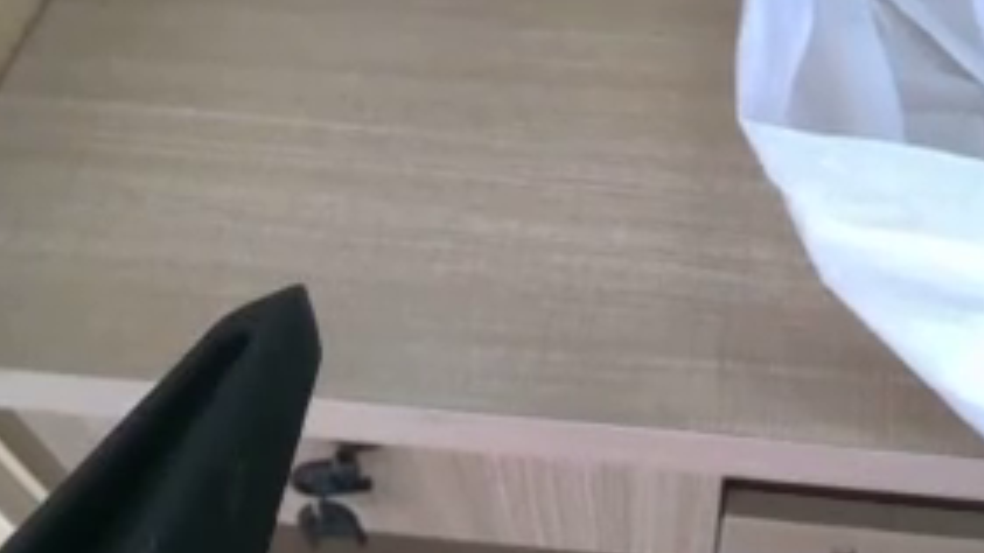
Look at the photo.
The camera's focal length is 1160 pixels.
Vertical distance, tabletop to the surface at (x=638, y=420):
0.0 inches
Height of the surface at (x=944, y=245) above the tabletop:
2.9 inches
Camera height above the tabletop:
13.7 inches
